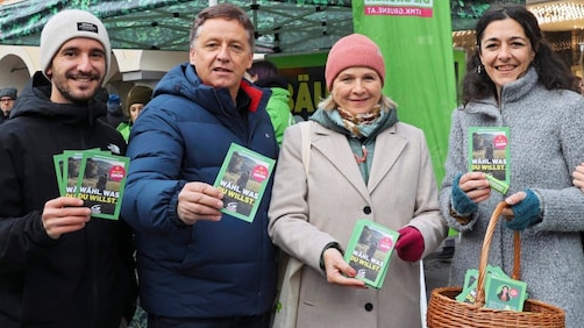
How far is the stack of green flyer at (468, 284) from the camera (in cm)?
209.8
